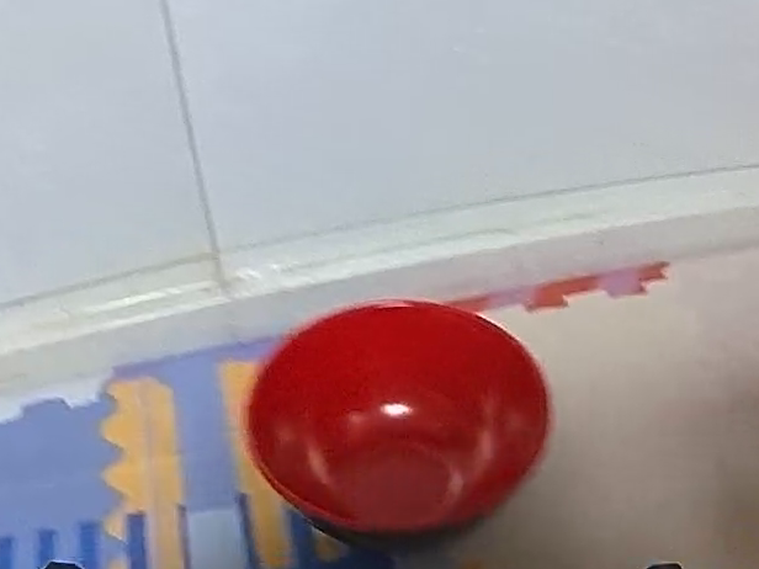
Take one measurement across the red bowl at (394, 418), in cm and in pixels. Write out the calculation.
True span ≈ 11.7 cm
Edges: (247, 418), (547, 418)
Span in pixels = 547 - 247 = 300 px
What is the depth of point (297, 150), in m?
0.342
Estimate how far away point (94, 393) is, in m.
0.370
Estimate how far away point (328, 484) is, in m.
0.314
